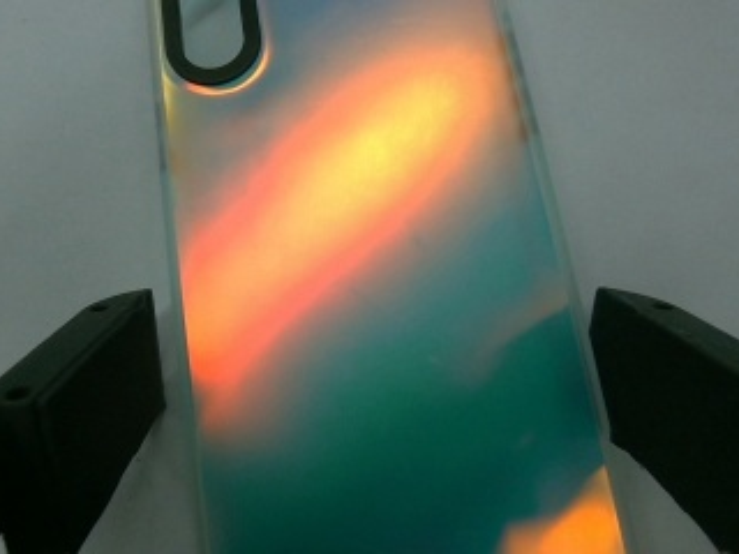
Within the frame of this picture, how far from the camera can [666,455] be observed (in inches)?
3.05

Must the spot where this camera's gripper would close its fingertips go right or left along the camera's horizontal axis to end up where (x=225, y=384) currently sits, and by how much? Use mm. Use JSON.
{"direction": "left", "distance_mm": 26}

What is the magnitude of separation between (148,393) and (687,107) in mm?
128

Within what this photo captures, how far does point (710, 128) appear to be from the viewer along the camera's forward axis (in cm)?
11.7

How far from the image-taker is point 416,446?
8.8 cm

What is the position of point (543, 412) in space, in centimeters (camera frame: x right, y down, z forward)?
(3.0, 2.4, 9.0)

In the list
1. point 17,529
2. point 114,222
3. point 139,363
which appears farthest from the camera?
point 114,222

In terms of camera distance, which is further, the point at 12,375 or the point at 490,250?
the point at 490,250

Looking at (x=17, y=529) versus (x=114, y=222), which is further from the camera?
(x=114, y=222)

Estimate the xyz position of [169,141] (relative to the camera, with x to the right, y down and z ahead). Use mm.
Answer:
(-45, -30, 109)

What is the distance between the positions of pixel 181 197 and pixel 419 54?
63 mm

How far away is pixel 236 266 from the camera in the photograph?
3.61 inches

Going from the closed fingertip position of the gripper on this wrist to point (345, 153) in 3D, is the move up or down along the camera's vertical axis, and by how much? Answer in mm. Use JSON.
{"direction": "up", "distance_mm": 31}

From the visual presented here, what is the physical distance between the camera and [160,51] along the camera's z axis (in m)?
0.113

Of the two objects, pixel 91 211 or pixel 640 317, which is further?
pixel 91 211

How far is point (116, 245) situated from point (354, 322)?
5.6 centimetres

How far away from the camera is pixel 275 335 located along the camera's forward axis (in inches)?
3.53

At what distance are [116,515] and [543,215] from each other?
101 millimetres

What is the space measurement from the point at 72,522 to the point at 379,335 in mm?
54

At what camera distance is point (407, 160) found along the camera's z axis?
98mm

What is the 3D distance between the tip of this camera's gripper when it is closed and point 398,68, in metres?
0.055

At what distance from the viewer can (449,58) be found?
0.116 m

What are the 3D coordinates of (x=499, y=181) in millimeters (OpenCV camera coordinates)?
(28, -21, 111)

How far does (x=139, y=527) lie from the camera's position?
8.3 centimetres

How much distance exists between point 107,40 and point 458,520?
12.7cm

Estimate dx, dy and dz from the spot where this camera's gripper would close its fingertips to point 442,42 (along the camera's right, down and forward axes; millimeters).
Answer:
(16, -62, 3)

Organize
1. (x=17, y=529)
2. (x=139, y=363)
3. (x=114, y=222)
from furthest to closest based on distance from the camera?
(x=114, y=222) > (x=139, y=363) > (x=17, y=529)
